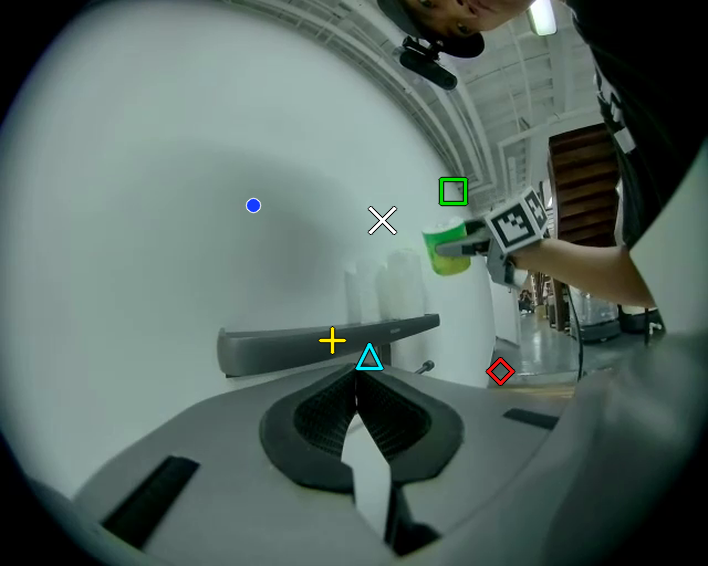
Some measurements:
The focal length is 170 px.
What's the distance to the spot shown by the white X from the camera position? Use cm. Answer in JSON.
{"result_cm": 35.7}

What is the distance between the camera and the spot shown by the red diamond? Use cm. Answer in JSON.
{"result_cm": 141.8}

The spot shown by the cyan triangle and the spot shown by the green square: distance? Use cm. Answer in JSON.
{"result_cm": 177.5}

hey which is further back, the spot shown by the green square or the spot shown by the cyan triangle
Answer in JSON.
{"result": "spot shown by the green square"}

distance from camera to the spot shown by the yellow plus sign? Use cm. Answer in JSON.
{"result_cm": 10.9}

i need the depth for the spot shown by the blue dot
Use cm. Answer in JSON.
{"result_cm": 17.5}

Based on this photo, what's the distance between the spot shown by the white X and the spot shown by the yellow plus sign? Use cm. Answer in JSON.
{"result_cm": 31.4}

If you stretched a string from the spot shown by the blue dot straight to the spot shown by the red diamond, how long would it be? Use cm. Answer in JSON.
{"result_cm": 244.4}

